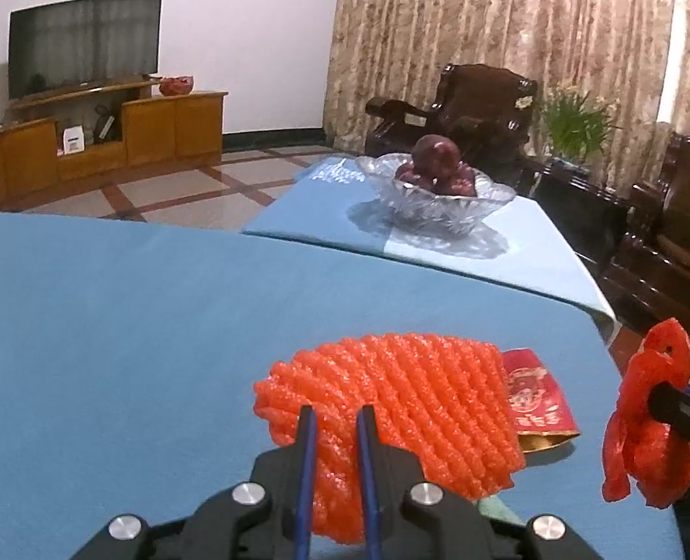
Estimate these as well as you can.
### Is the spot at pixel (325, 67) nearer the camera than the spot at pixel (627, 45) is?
No.

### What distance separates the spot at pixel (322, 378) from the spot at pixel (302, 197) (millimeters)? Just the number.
638

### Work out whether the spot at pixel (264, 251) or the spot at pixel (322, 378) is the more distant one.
spot at pixel (264, 251)

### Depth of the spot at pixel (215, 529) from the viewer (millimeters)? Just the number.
60

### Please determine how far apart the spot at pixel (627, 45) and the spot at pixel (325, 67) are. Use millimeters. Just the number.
2827

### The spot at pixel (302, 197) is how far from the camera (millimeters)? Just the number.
740

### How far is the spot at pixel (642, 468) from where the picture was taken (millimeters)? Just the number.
145

